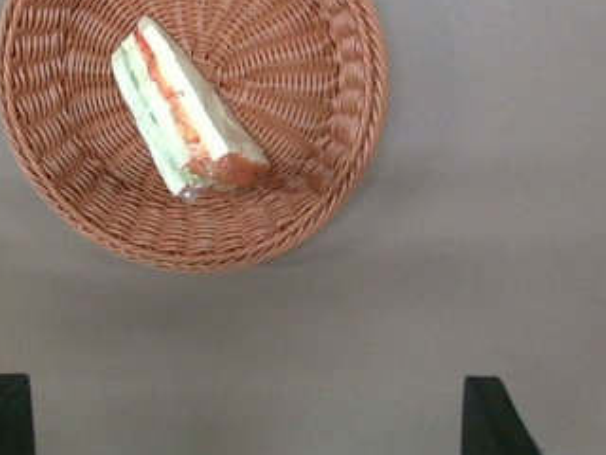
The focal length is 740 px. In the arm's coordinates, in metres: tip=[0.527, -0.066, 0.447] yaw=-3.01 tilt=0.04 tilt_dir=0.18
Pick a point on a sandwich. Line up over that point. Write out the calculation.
Sandwich: at (186, 110)
Spot straight below the gripper: (312, 127)
Error right in the image ≈ -0.083 m
Error up in the image ≈ 0.023 m
Image right, in the arm's axes = (cos(yaw), sin(yaw)) = (cos(-3.01), sin(-3.01)) = (-0.991, -0.131)
Image up, in the arm's axes = (-sin(yaw), cos(yaw)) = (0.131, -0.991)
Move = error right · image right + error up · image up = -0.083 · (-0.991, -0.131) + 0.023 · (0.131, -0.991) = (0.085, -0.012) m
Goal = tip + move = (0.527, -0.066) + (0.085, -0.012) = (0.612, -0.078) m
Length of the move = √(0.085² + (-0.012)²) = 0.086 m
Already lined up (within 0.02 m)? 0.086 ≥ 0.02, so no
